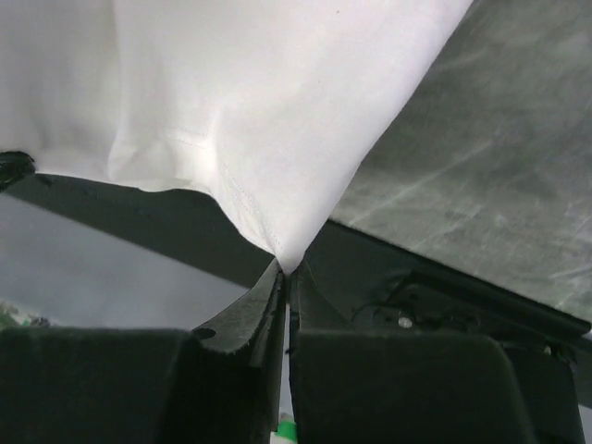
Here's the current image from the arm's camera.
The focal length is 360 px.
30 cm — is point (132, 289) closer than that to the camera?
No

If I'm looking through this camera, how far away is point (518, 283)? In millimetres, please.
219 mm

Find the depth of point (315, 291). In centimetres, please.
10 cm

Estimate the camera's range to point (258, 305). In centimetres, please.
9 cm

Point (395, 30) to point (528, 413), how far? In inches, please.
9 in

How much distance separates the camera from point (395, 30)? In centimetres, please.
12 cm

